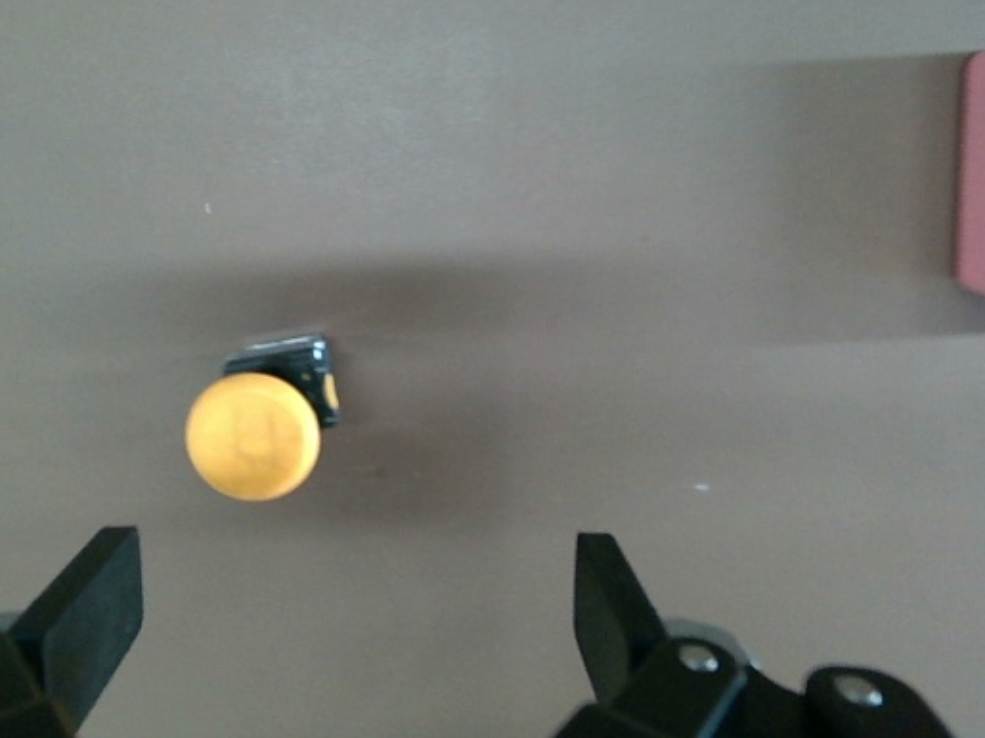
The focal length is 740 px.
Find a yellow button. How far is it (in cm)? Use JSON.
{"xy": [253, 431], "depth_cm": 21.7}
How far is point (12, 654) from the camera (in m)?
0.103
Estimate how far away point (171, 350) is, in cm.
29.2
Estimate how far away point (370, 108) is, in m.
0.283
